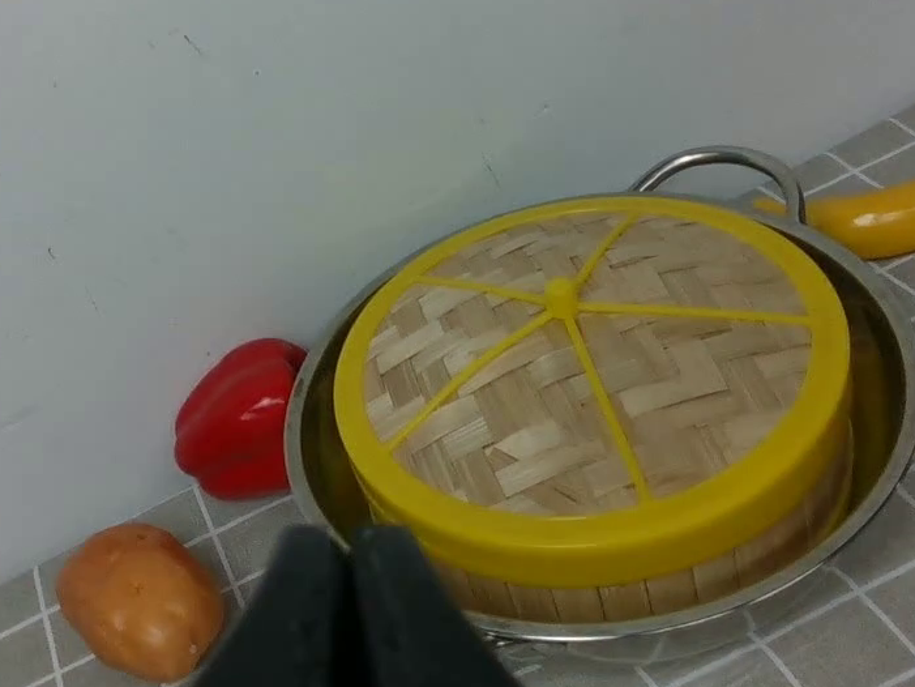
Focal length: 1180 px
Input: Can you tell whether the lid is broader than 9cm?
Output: Yep.
